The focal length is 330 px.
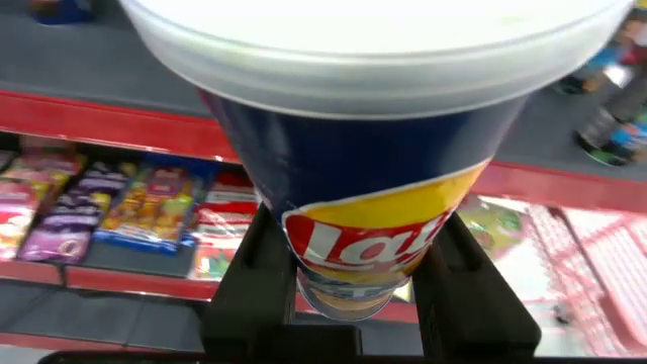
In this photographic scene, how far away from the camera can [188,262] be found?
0.649m

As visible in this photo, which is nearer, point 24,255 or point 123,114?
point 123,114

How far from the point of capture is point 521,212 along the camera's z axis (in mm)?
604

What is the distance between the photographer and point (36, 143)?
0.775m

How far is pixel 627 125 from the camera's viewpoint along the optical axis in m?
0.334

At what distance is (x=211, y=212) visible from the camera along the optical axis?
0.687 metres

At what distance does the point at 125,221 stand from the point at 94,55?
38.9 cm

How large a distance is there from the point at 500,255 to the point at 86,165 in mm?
917

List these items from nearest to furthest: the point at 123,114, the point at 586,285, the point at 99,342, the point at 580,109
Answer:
the point at 123,114
the point at 580,109
the point at 586,285
the point at 99,342

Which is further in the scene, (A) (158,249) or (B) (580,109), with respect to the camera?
(A) (158,249)

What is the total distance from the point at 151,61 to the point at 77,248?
0.461 metres

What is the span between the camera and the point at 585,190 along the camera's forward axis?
0.353 meters

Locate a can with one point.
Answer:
(374, 192)

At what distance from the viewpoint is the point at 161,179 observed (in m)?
0.728

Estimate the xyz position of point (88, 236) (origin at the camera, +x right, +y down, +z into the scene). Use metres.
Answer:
(-0.459, 0.103, 0.651)

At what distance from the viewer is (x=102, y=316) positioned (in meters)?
0.934

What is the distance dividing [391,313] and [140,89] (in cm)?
59.4

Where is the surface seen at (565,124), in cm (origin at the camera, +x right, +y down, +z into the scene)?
(29.6, -7.2, 40.1)
